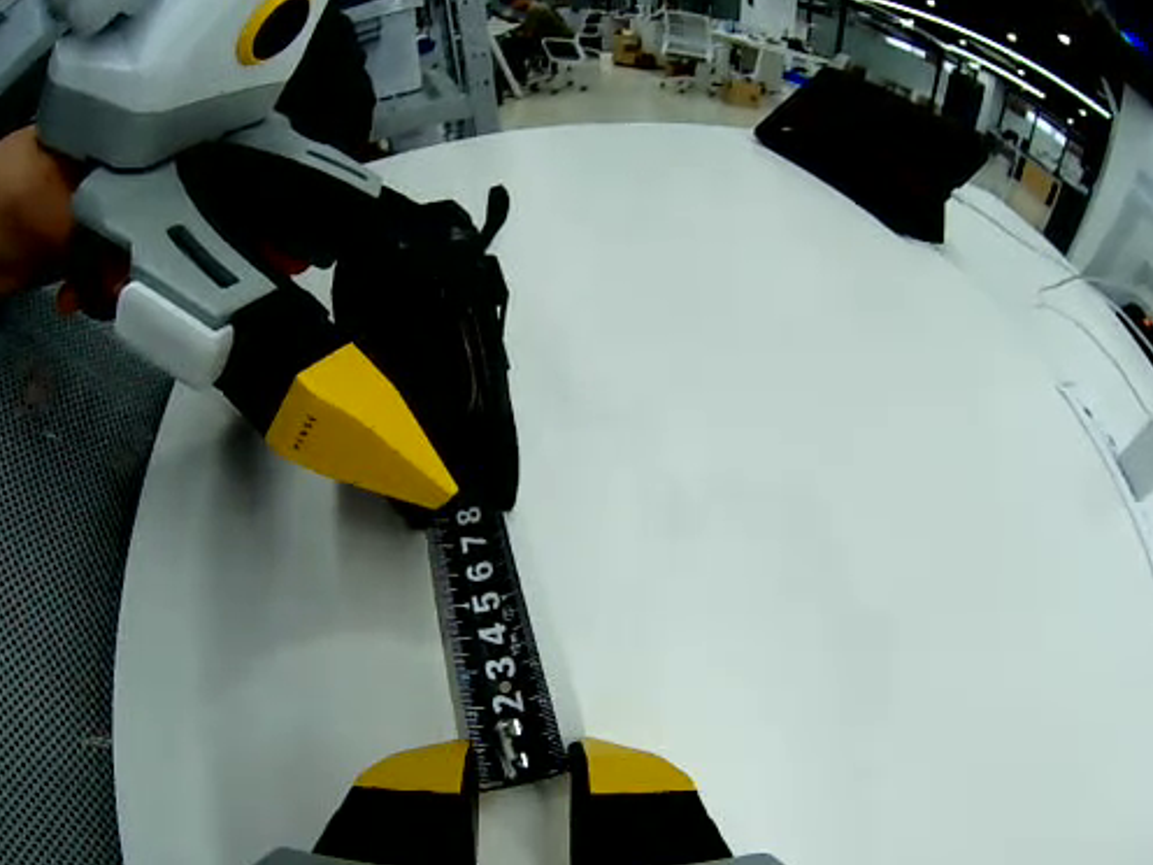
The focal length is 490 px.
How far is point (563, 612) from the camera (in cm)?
14.7
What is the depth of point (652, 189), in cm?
30.2
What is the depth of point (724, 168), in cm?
33.5
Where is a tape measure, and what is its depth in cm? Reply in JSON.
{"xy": [503, 698], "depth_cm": 11.6}
